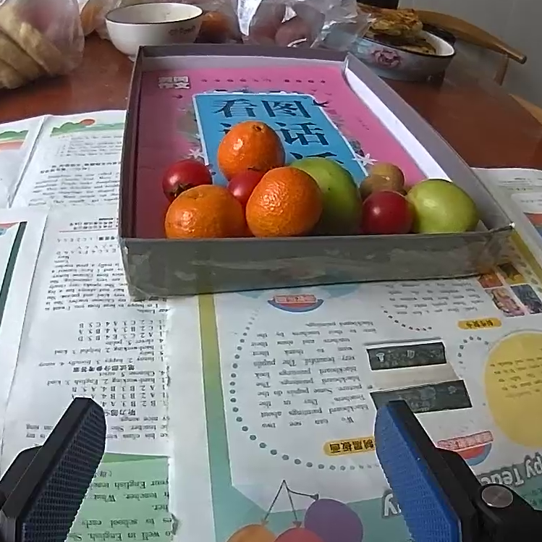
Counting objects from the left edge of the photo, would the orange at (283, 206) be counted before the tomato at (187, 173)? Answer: no
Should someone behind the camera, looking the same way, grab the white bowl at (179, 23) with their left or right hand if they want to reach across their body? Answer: right
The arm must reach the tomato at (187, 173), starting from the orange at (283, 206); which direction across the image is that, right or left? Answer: left
